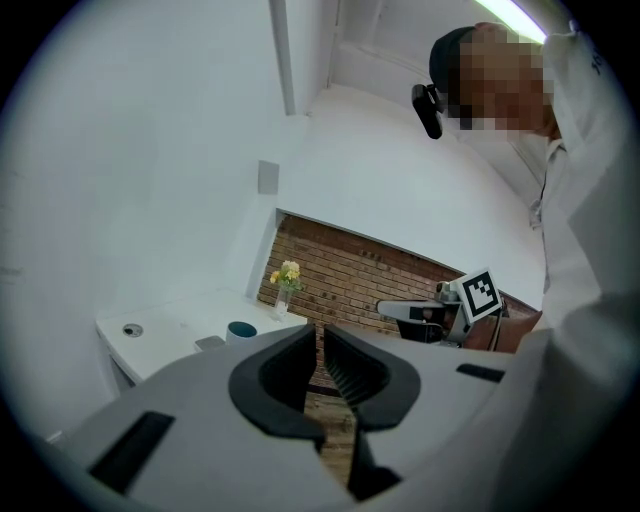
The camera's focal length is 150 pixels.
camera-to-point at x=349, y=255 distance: 118 cm
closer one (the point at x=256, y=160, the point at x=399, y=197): the point at x=256, y=160
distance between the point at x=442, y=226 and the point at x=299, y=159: 130 cm
